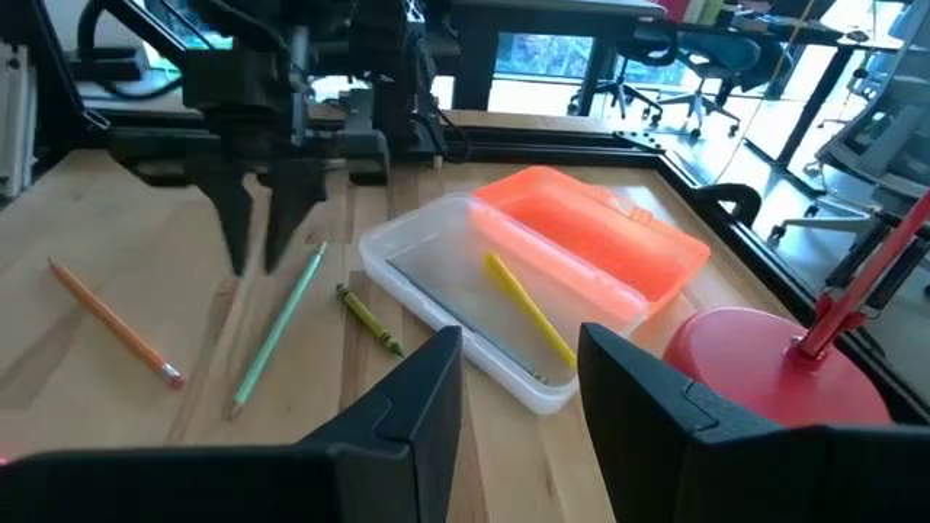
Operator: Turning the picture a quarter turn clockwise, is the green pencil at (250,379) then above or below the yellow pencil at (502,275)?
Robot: above
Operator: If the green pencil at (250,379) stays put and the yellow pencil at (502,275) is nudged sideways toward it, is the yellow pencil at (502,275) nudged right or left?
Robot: left
